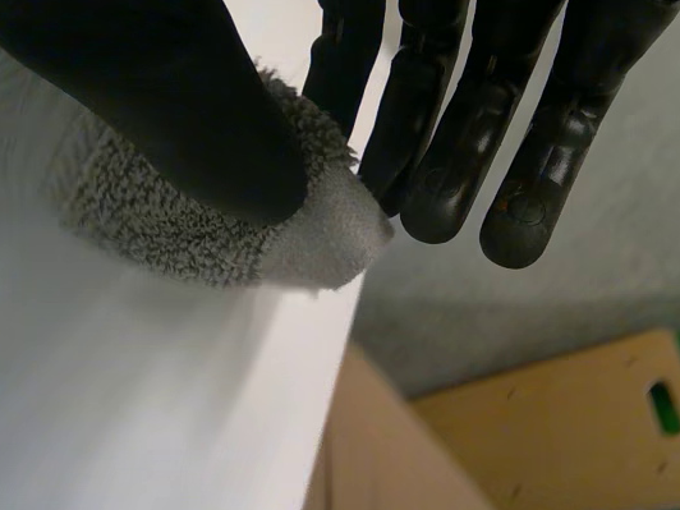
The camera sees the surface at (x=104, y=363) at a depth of 0.183 m.
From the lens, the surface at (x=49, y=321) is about 0.173 m away.
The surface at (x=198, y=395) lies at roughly 0.209 m from the camera.
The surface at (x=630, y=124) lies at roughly 0.632 m from the camera.
